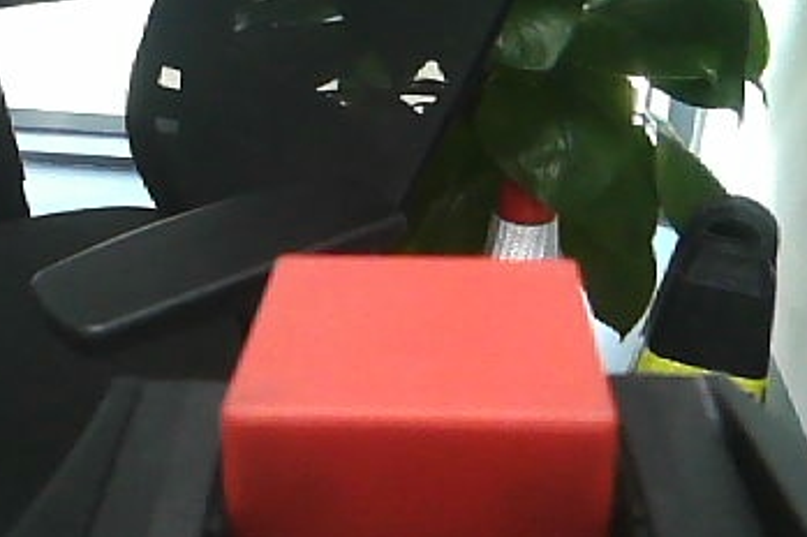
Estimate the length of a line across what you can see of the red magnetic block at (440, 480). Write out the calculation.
Actual size: about 3.0 cm
Endpoints: (223, 480), (616, 480)
Size in the image = 616 - 223 = 393 px
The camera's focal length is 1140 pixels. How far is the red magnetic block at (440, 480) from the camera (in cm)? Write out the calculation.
Distance = focal length * actual size / size in the image = 1140 * 3.0 / 393 = 8.7 cm
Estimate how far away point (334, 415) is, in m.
0.085
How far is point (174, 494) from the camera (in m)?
0.083
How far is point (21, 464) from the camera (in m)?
0.819
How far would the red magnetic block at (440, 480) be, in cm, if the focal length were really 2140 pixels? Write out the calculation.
Distance = focal length * actual size / size in the image = 2140 * 3.0 / 393 = 16.3 cm
